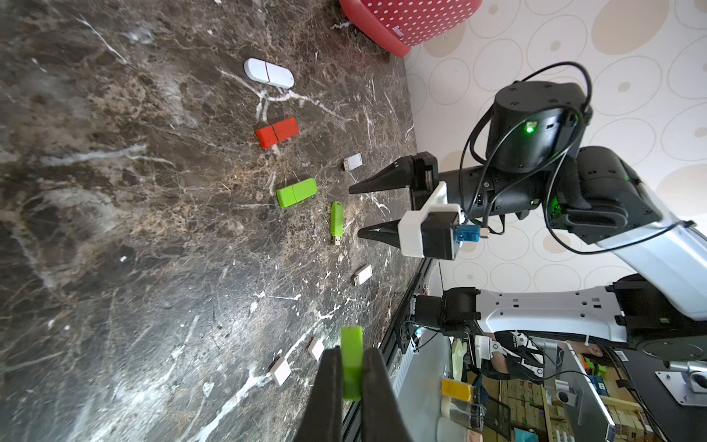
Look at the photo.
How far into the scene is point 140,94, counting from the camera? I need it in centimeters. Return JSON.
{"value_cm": 16.3}

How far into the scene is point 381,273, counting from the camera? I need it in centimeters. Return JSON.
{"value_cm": 46.3}

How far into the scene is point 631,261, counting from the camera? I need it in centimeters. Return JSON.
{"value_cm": 27.3}

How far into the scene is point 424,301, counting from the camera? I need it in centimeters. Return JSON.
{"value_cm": 54.8}

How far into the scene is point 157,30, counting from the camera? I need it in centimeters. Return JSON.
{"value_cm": 17.4}

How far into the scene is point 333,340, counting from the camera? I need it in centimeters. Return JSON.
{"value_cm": 32.8}

